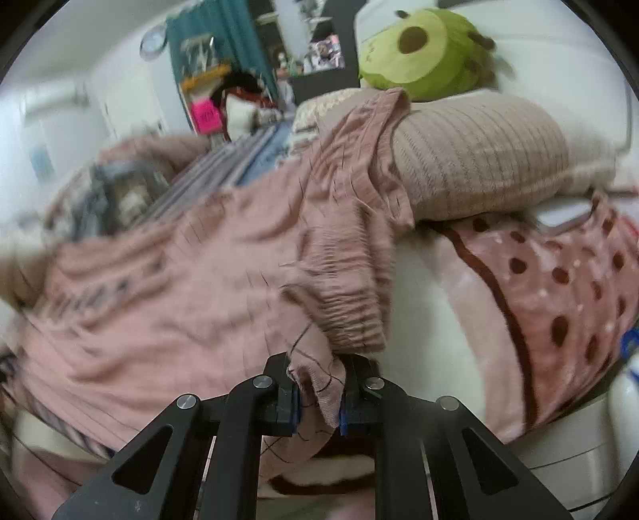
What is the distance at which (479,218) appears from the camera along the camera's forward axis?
183 millimetres

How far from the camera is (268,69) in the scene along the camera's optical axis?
204.5cm

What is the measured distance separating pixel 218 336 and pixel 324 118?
1.957ft

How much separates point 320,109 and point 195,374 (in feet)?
2.93

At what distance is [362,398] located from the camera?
0.07 metres

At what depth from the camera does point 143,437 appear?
1.78 inches

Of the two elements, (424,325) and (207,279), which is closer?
(424,325)

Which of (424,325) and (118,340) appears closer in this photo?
(424,325)

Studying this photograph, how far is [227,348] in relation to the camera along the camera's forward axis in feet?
0.51

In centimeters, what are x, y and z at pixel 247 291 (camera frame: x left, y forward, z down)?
(5.1, 18.2, 1.5)

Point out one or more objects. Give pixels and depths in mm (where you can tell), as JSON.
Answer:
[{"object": "pants", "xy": [192, 288], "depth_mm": 211}, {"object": "green avocado plush", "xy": [423, 48]}, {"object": "gathered waistband", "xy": [352, 312], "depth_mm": 91}, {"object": "beige pillow", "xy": [479, 156], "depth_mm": 152}]

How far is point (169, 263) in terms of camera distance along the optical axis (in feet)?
0.83

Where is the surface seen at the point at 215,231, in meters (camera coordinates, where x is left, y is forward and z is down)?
(0.133, 0.308, -0.055)

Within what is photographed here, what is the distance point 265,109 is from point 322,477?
2.15 metres

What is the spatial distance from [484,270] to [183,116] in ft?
11.24

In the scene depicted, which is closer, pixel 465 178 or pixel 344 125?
pixel 465 178

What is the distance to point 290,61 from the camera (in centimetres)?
204.2

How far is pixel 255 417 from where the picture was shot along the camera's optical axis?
0.205 ft
